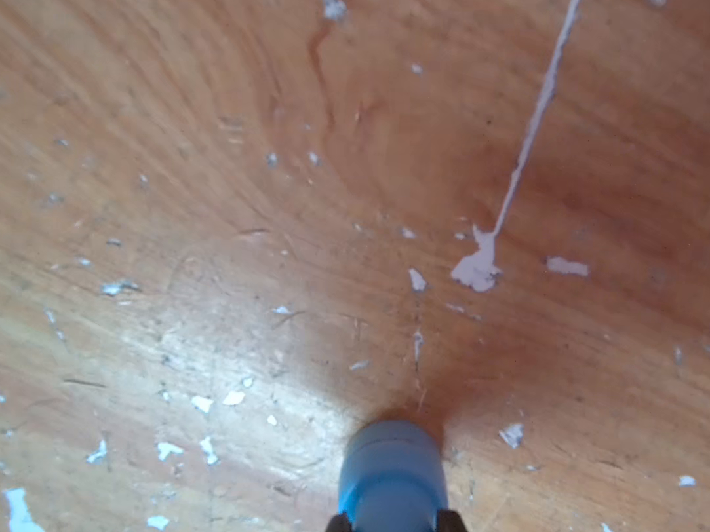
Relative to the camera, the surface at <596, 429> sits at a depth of 10.7 centimeters.
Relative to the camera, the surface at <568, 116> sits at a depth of 9.0 centimeters.
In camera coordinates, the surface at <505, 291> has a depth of 10.0 centimeters.
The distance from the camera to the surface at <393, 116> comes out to 9.3 centimeters.
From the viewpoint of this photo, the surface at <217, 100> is 9.6 centimeters away.
